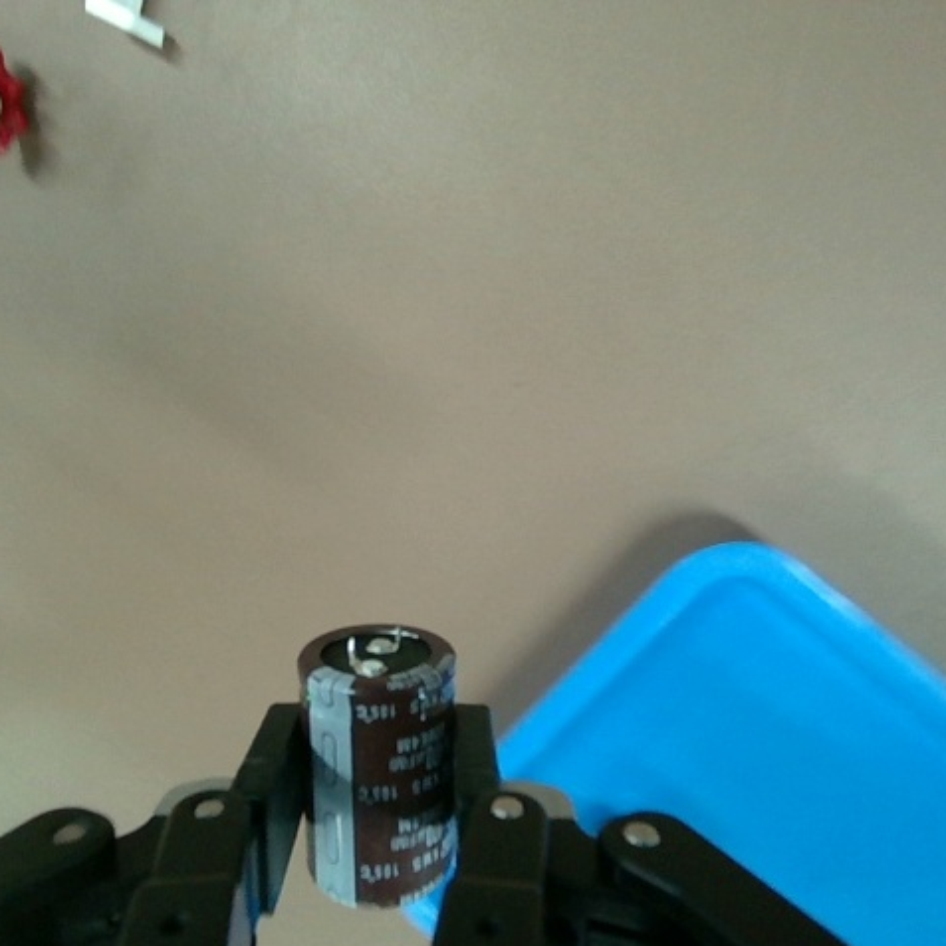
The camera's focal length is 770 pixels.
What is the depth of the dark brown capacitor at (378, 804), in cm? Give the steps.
True size ~ 5.2 cm
Endpoints: (377, 625), (380, 907)
Size in the image = sqrt((380 - 377)**2 + (907 - 625)**2) = 282 px
Depth = focal length * true size / size in the image = 770 * 5.2 / 282 = 14.2 cm
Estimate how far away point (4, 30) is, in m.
0.37
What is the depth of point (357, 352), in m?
0.37
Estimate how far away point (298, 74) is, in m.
0.34
